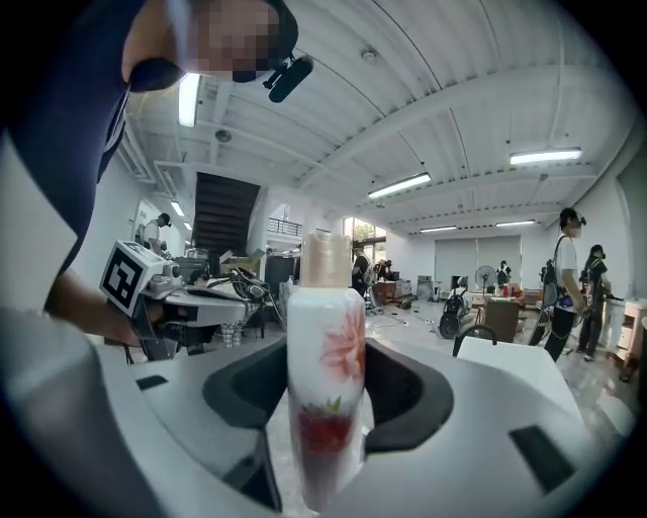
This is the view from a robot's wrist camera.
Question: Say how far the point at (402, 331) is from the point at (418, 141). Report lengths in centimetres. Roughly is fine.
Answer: roughly 318 cm

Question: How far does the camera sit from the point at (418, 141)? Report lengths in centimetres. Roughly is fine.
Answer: roughly 165 cm

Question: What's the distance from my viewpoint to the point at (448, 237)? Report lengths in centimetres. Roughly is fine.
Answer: roughly 456 cm

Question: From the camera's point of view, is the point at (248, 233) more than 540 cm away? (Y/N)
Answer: N

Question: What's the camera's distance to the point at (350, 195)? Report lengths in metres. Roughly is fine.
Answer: roughly 3.61 m

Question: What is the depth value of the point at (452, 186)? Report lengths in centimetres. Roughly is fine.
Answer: roughly 237 cm

